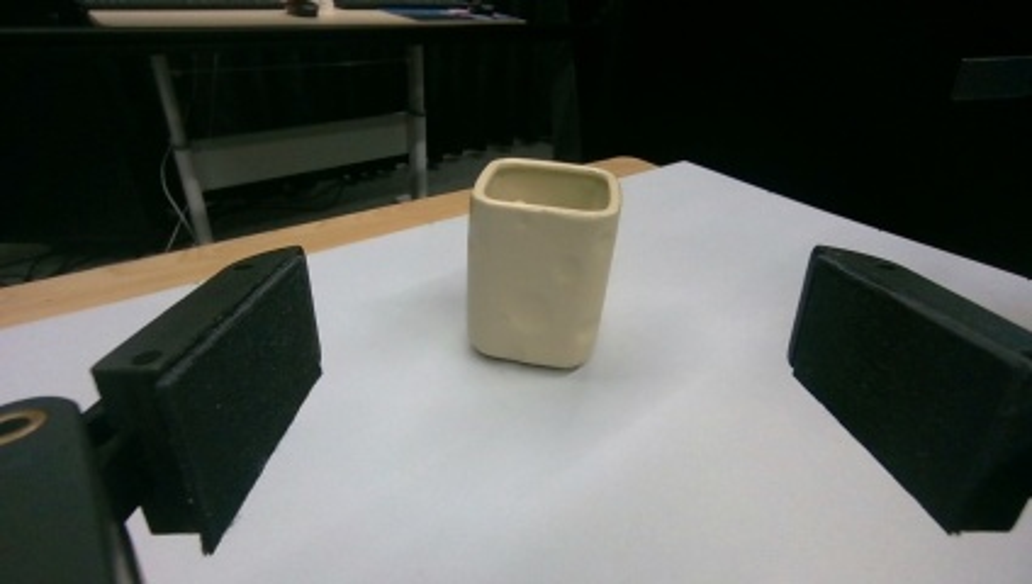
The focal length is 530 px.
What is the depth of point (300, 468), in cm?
25.9
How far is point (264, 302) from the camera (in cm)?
6.8
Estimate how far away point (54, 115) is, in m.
1.376
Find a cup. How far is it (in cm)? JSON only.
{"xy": [543, 259], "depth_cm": 28.7}
